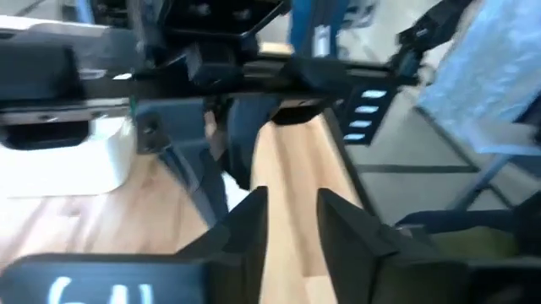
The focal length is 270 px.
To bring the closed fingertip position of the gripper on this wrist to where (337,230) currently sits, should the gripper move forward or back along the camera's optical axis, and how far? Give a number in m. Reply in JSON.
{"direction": "back", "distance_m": 0.027}

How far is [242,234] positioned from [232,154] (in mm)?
80

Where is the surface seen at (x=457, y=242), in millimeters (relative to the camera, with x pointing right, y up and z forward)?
(398, -189, 583)

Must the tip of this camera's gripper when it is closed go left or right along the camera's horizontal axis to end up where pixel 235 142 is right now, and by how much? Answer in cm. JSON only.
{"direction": "left", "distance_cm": 2.9}

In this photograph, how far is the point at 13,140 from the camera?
0.129 m

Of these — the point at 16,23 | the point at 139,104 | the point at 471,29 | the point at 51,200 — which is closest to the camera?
the point at 139,104

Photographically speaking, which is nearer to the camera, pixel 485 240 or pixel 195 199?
pixel 195 199

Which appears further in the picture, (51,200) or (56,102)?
(51,200)

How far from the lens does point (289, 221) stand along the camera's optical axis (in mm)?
323

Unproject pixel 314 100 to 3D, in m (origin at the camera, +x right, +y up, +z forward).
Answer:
(0.029, 0.038, 0.189)

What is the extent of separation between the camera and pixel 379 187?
1.485 meters

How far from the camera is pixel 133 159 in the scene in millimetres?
354

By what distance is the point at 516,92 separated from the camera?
1.748 meters

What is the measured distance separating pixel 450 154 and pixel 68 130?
2128 mm

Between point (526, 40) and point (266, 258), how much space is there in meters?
2.249

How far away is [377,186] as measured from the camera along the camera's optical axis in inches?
58.56

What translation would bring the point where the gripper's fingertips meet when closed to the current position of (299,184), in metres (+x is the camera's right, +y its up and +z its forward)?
(0.026, -0.021, 0.259)

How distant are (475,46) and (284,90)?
2.384 metres

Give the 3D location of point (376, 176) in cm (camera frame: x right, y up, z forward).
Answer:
(59.1, -12.1, 155.1)

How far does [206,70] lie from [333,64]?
8.2 cm

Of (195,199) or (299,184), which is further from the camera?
(299,184)

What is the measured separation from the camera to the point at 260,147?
1.350 ft

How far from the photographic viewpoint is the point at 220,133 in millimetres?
158

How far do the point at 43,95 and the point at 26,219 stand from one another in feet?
0.829

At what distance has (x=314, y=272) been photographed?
0.282 metres

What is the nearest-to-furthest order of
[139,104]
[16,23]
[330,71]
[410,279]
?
[410,279], [139,104], [330,71], [16,23]

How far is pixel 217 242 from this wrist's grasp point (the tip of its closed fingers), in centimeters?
5.3
